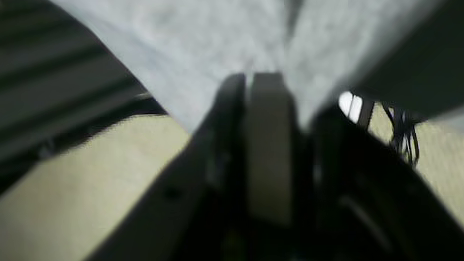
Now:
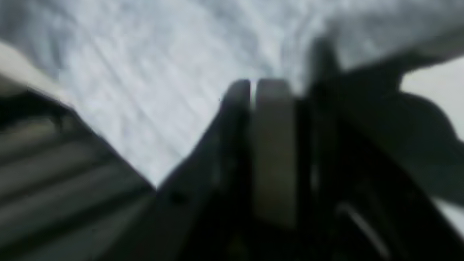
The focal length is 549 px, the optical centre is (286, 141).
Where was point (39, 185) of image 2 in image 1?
out of view
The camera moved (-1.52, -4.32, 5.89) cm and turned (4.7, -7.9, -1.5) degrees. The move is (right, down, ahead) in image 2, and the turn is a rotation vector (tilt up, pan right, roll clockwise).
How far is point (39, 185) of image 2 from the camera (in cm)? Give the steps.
In image 1: out of view, so can't triangulate
Depth ≈ 25.4 cm
